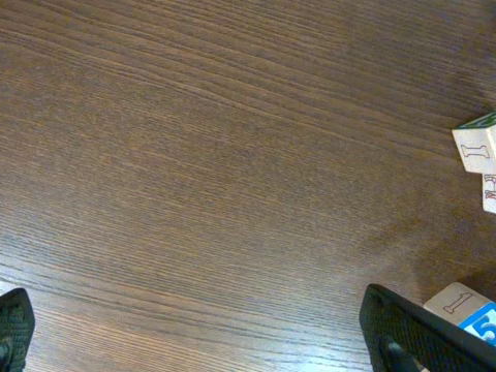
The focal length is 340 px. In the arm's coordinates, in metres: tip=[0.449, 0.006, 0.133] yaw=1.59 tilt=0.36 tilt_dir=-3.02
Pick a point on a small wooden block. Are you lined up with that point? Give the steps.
Small wooden block: at (491, 138)
Spot straight below the gripper: (205, 214)
Gap right in the picture ≈ 0.167 m
Gap up in the picture ≈ 0.054 m
Picture right, in the arm's axes = (cos(yaw), sin(yaw)) = (cos(1.59), sin(1.59)) = (-0.019, 1.000)
Picture up, in the arm's axes = (-sin(yaw), cos(yaw)) = (-1.000, -0.019)
Move = gap right * picture right + gap up * picture up = 0.167 * (-0.019, 1.000) + 0.054 * (-1.000, -0.019) = (-0.057, 0.166) m
Target = tip + move = (0.449, 0.006) + (-0.057, 0.166) = (0.392, 0.172) m
Distance to move = sqrt((-0.057)^2 + 0.166^2) = 0.176 m
Lined up (within 0.02 m)? 0.176 >= 0.02, so no
